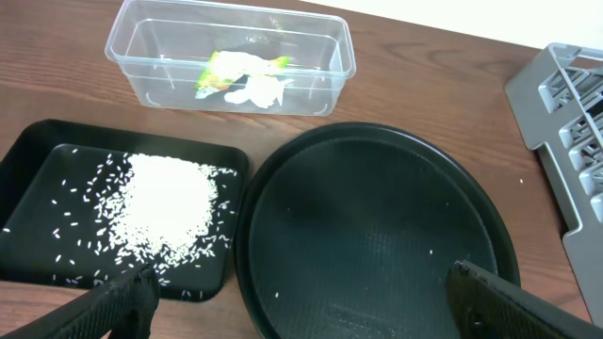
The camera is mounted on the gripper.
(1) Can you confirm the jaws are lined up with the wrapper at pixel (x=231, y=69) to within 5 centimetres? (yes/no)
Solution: No.
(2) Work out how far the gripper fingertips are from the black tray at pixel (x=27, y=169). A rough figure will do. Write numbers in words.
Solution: Forty-three centimetres.
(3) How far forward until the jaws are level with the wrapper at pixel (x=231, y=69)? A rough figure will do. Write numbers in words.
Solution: Thirty-four centimetres.
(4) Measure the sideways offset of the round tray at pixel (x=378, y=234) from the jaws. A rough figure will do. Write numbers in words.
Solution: Ten centimetres right.
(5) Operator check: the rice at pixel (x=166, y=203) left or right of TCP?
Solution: Left.
